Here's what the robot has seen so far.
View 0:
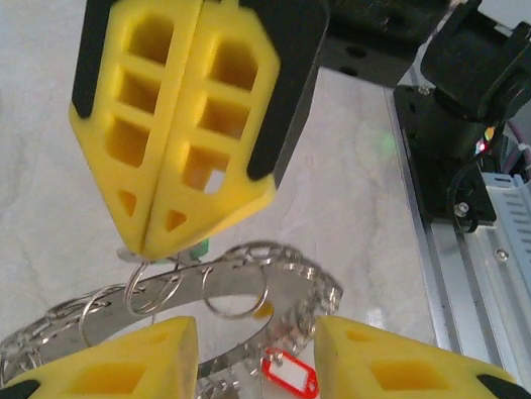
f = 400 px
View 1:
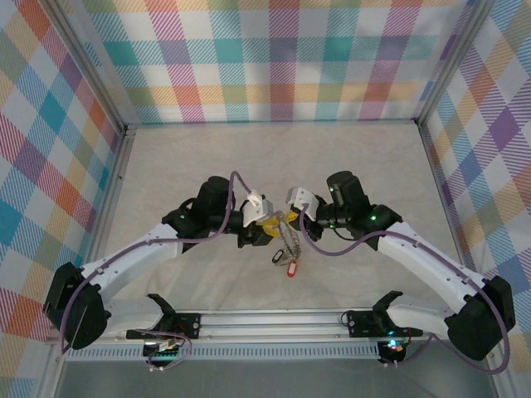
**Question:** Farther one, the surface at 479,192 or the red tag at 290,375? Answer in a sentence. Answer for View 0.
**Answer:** The surface at 479,192 is deeper.

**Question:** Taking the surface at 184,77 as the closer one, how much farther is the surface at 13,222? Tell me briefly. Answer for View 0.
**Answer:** Just about 25.0 cm.

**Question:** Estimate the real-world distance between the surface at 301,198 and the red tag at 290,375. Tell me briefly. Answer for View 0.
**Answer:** 15.9 cm or so.

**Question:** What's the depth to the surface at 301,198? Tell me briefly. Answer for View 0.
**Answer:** Around 37.9 cm.

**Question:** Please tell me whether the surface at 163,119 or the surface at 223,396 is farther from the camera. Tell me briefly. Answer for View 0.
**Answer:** Farther: the surface at 223,396

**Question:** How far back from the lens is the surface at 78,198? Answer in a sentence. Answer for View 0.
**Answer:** The depth is 35.4 cm.

